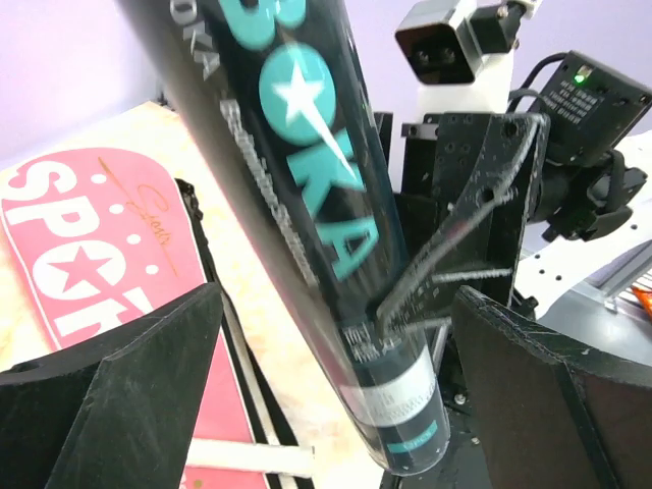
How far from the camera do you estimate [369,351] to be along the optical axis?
0.632 ft

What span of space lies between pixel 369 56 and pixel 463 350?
66.9 centimetres

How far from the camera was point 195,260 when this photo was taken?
0.57 meters

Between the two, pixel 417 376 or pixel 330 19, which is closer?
pixel 330 19

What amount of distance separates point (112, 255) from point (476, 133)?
510 mm

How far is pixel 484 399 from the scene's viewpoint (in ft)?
0.38

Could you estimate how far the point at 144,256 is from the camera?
21.96 inches

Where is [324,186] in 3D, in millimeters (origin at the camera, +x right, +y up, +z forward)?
(-2, 20, 137)

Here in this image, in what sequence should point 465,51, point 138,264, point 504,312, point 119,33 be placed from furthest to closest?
1. point 119,33
2. point 138,264
3. point 465,51
4. point 504,312

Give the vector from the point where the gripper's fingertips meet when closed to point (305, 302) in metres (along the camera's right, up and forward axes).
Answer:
(-0.012, -0.006, 0.023)

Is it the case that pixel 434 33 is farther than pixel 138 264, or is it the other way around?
pixel 138 264

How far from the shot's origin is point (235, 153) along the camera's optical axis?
0.13 meters

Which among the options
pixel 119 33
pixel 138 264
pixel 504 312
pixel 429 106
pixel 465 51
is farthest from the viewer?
pixel 119 33

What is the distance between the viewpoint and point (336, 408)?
0.49 metres

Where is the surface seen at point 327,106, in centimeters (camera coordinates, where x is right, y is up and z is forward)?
(-0.1, 4.3, 12.4)

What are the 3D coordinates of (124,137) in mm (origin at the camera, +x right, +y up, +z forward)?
(-392, 205, 749)

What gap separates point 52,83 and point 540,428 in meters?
0.82

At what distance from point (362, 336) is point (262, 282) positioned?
42.6cm

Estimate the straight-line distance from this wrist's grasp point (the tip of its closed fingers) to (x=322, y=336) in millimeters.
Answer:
46

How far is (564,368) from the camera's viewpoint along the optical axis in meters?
0.08

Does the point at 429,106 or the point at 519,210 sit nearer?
the point at 519,210

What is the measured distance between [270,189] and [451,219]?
93 millimetres

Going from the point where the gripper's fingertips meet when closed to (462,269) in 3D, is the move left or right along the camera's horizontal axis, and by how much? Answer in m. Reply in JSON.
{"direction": "right", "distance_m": 0.063}

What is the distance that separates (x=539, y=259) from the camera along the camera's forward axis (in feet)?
1.56

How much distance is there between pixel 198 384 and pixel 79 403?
6.1cm

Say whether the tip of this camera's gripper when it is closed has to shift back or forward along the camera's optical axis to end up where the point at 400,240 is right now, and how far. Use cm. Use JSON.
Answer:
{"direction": "forward", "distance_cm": 3.0}

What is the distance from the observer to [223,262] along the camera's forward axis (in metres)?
0.60
